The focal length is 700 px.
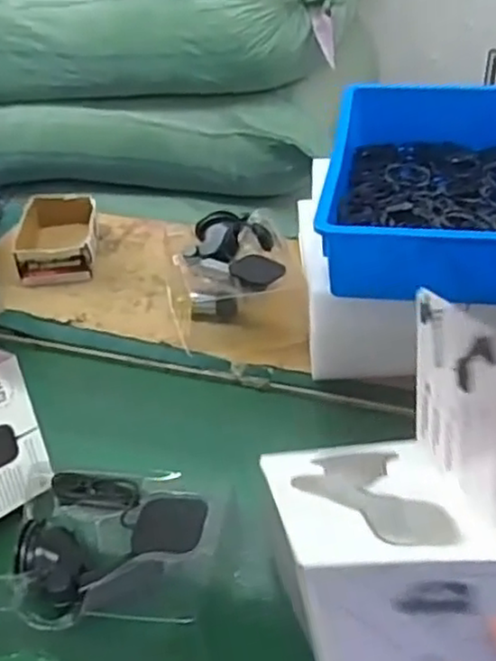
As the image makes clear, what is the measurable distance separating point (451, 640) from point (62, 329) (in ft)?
2.302

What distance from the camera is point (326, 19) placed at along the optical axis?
1609 millimetres

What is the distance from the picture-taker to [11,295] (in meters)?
1.022

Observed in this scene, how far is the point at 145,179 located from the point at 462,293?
1432mm

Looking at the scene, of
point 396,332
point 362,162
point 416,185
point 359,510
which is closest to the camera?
point 359,510

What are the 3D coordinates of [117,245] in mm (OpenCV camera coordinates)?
(-205, -133, 1133)

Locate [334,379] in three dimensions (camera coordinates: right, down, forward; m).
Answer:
(0.103, 0.058, 0.821)

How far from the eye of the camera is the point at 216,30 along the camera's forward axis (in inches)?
64.59

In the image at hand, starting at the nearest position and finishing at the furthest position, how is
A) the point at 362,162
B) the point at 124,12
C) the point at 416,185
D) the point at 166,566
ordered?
the point at 166,566
the point at 416,185
the point at 362,162
the point at 124,12

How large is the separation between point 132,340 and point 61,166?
1.226 meters

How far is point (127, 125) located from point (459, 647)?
172.5 centimetres

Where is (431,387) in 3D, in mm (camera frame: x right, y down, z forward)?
(158, 49, 589)

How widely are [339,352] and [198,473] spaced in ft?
0.744

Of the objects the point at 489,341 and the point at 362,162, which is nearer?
the point at 489,341

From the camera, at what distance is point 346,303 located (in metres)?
0.788

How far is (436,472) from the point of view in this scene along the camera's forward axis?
566 mm

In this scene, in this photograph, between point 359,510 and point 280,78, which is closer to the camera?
point 359,510

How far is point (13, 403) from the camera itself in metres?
0.672

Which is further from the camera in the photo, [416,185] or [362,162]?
[362,162]

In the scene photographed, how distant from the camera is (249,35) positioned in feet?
5.289

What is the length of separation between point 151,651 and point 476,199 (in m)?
0.631

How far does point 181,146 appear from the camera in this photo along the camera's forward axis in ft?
6.152

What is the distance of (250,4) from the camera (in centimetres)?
157.2
